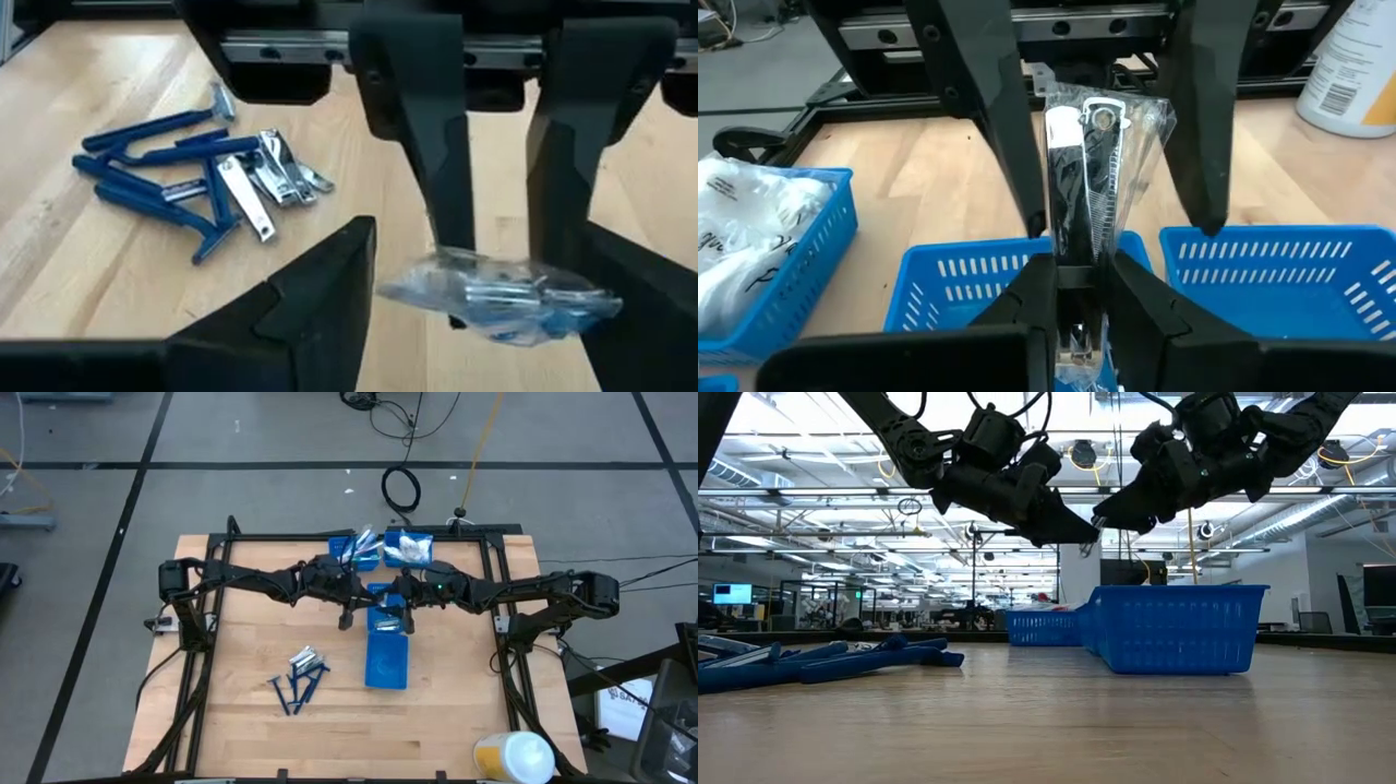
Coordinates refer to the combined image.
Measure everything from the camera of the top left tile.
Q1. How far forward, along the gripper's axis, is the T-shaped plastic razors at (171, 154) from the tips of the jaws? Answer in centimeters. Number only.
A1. 25.7

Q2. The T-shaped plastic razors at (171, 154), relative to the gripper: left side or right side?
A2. left

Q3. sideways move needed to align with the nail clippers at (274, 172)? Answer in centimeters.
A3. left by 11.2

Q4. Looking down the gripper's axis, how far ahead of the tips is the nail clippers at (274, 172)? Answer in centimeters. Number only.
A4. 24.0

